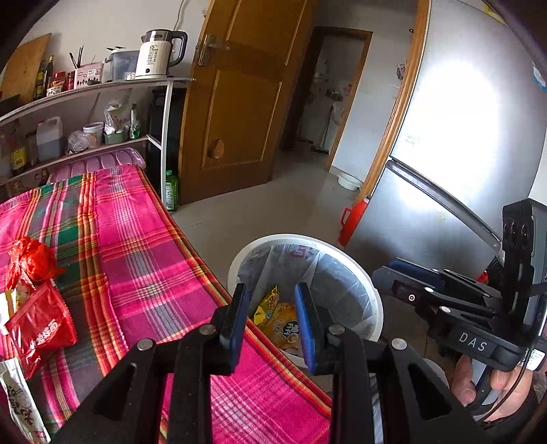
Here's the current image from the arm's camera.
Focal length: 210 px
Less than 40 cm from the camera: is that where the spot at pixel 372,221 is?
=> nope
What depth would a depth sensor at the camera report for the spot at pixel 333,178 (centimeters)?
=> ~235 cm
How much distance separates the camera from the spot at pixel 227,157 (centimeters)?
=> ~123 cm
